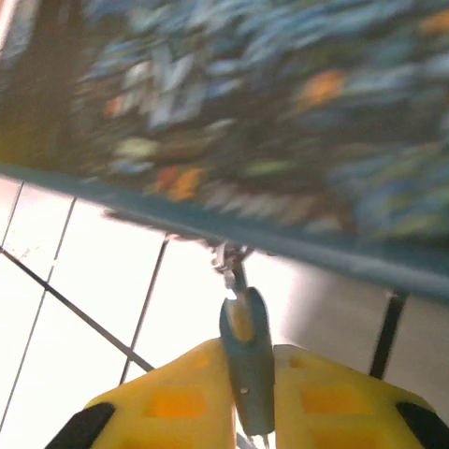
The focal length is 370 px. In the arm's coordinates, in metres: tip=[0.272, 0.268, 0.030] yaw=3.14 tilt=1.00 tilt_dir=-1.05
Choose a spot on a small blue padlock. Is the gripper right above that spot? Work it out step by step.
Small blue padlock: pixel (248, 348)
Spot straight below the gripper: (299, 364)
Gap right in the image ≈ 0.008 m, ignoring height (the point only appears left of the landing spot because of the viewpoint)
Gap up in the image ≈ 0.003 m
Image right, in the arm's axes = (cos(yaw), sin(yaw)) = (cos(3.14), sin(3.14)) = (-1.000, 0.002)
Image up, in the arm's axes = (-sin(yaw), cos(yaw)) = (-0.002, -1.000)
Move = gap right × image right + gap up × image up = 0.008 × (-1.000, 0.002) + 0.003 × (-0.002, -1.000) = (-0.008, -0.003) m
Target = tip + move = (0.272, 0.268) + (-0.008, -0.003) = (0.264, 0.265) m
Distance to move = √((-0.008)² + (-0.003)²) = 0.009 m
Lined up (within 0.02 m)? 0.009 < 0.02, so yes
